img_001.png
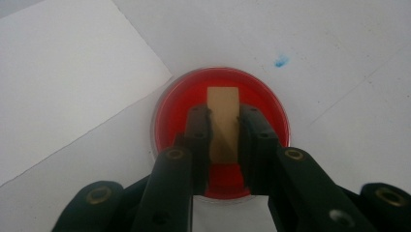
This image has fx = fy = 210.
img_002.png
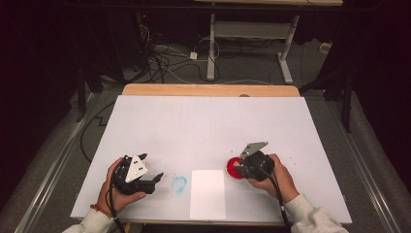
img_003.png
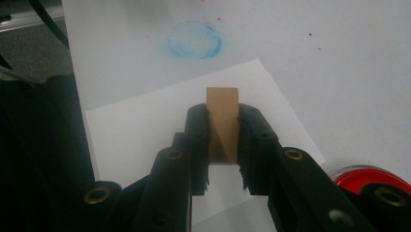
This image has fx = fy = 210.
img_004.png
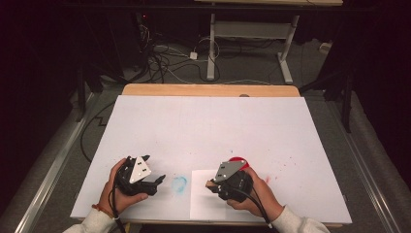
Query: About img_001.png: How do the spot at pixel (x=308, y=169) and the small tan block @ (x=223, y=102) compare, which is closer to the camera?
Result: spot at pixel (x=308, y=169)
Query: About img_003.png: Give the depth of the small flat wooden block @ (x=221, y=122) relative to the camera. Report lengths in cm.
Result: 10.0
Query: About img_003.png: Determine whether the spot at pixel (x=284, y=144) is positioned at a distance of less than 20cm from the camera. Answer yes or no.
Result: yes
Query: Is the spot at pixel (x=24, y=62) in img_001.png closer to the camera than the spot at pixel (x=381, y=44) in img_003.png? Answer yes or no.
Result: yes
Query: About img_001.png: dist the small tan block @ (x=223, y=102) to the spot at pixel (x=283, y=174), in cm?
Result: 4.4
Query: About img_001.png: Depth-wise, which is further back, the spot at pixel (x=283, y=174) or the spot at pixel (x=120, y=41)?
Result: spot at pixel (x=120, y=41)
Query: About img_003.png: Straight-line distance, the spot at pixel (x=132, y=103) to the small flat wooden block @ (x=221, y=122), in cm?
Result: 9.1
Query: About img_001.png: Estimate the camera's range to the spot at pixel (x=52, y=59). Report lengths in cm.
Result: 13.6
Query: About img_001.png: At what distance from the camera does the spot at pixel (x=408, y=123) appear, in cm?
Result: 14.7
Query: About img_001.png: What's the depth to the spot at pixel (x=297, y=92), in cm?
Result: 14.6
